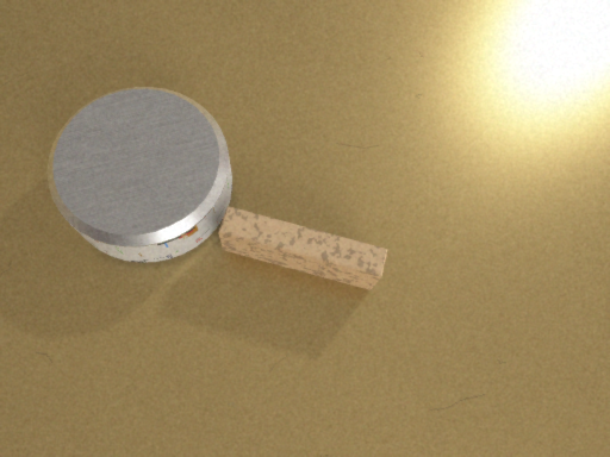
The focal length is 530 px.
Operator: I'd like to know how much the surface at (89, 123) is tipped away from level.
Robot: About 0 deg
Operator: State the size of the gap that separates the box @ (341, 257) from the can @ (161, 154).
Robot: About 5 mm
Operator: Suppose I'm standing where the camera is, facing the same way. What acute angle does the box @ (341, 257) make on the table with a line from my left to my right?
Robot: About 15 deg
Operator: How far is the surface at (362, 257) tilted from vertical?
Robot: About 90 deg
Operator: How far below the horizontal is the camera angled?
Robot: About 70 deg
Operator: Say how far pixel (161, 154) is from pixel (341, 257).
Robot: About 98 mm
